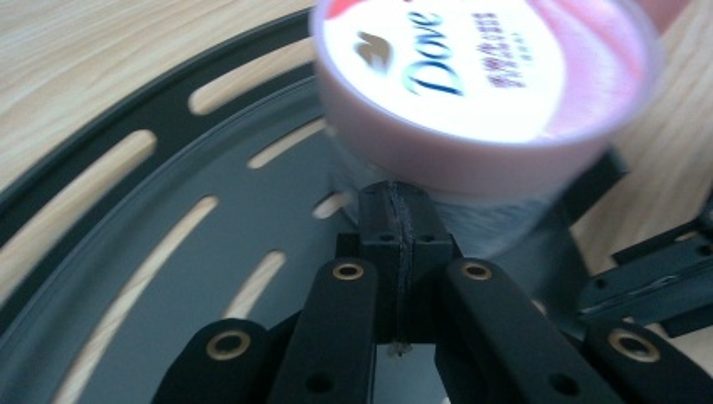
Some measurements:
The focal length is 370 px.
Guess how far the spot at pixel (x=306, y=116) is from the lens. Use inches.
7.1 in from the camera.
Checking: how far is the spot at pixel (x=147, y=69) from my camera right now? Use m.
Roughly 0.202 m.
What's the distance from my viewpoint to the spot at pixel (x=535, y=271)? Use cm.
The depth is 14.0 cm.
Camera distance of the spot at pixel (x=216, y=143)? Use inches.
It's about 6.7 in away.
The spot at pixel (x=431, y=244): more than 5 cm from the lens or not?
yes
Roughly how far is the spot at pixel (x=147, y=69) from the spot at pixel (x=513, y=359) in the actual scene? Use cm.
Roughly 22.7 cm.
